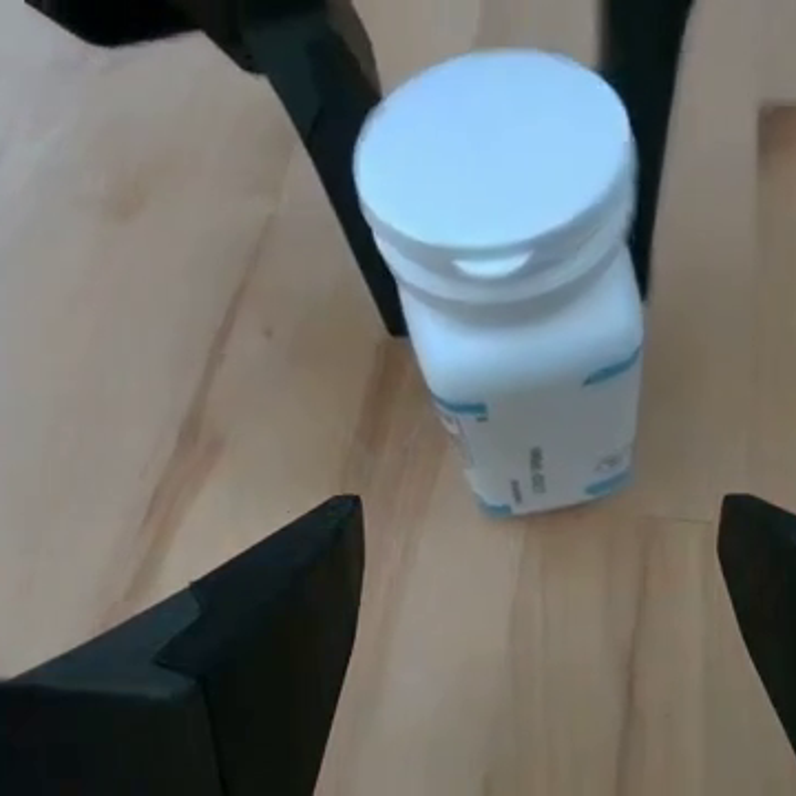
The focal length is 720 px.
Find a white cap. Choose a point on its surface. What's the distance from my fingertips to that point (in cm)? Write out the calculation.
Where the fingertips would meet: pixel (539, 532), depth ~ 11.0 cm
White cap: pixel (494, 155), depth ~ 9.8 cm
Forward = object depth - fingertip depth = 9.8 - 11.0 = -1.2 cm
Right of the fingertips ~ -0.7 cm
Down from the fingertips ~ -5.3 cm
Straight-line distance = sqrt(forward**2 + right**2 + down**2) = sqrt((-1.2)**2 + (-0.7)**2 + (-5.3)**2) = 5.5 cm
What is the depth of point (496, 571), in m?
0.16
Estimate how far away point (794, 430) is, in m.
0.16
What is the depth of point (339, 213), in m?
0.12
